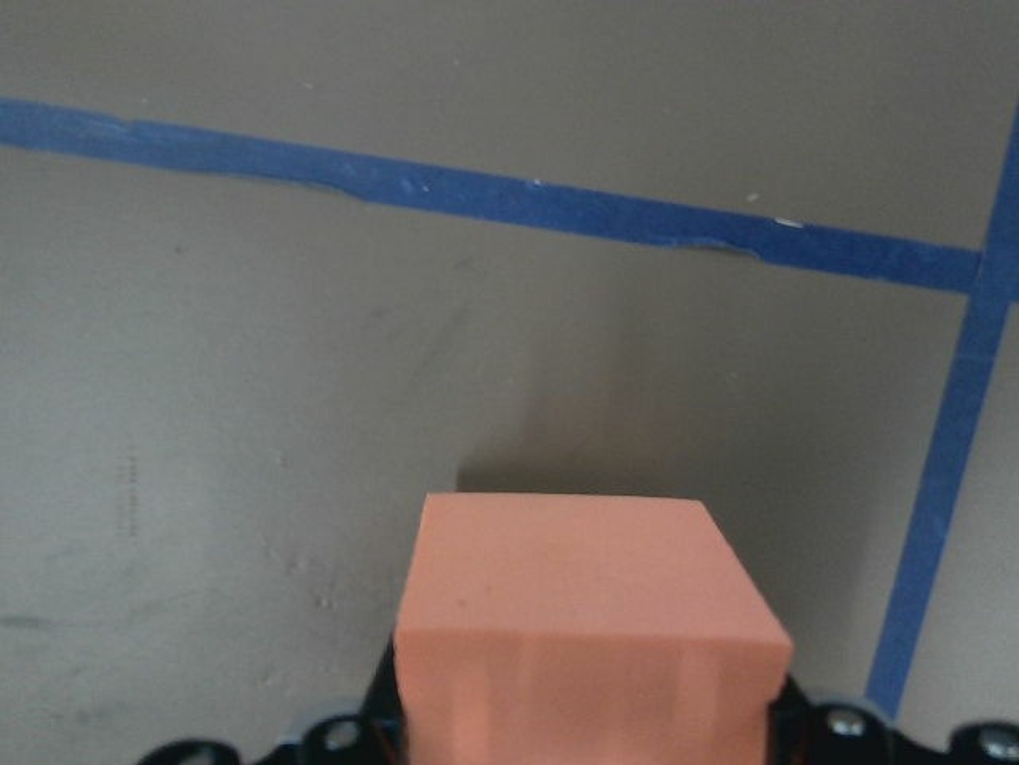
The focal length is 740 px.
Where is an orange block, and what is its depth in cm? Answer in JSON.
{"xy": [578, 630], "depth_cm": 12.1}
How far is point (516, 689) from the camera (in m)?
0.121
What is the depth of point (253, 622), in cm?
18.6
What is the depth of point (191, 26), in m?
0.157
